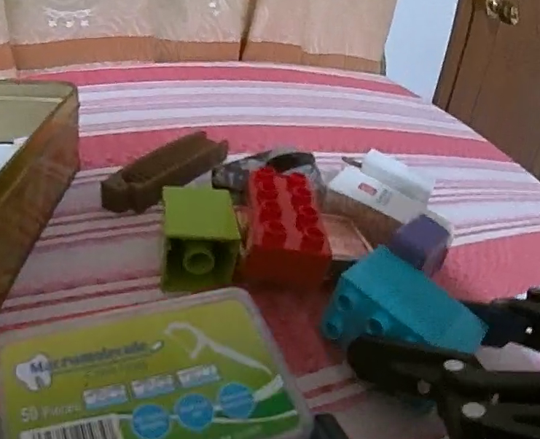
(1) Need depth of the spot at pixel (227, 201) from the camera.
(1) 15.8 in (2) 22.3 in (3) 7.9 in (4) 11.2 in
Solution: 3
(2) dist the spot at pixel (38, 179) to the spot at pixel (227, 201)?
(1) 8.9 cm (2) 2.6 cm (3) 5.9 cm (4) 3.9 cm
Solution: 1
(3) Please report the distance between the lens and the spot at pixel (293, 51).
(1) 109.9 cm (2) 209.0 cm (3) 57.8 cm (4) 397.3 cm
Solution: 3
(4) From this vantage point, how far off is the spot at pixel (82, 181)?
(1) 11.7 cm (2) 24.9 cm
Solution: 2
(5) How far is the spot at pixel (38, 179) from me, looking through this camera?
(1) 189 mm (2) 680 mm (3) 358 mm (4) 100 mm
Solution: 1
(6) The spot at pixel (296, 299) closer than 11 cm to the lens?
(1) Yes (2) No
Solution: 2
